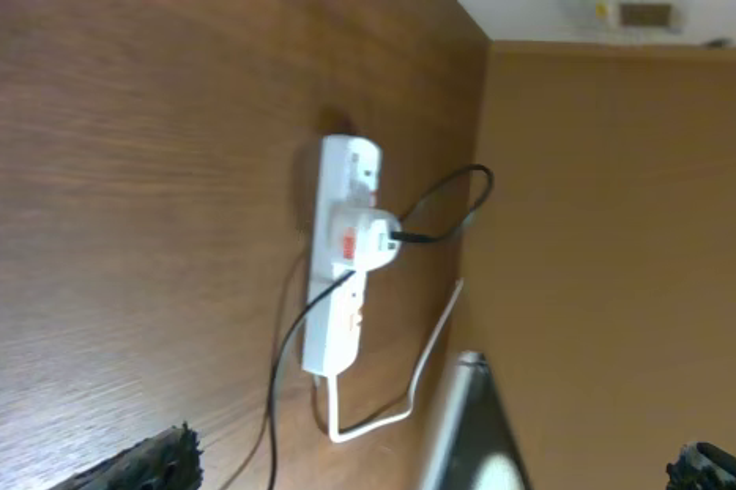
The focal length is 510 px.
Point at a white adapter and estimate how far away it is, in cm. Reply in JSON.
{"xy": [355, 246], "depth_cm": 39.9}
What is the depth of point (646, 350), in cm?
72.9
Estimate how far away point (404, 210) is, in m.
0.587
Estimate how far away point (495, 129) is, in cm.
77.6
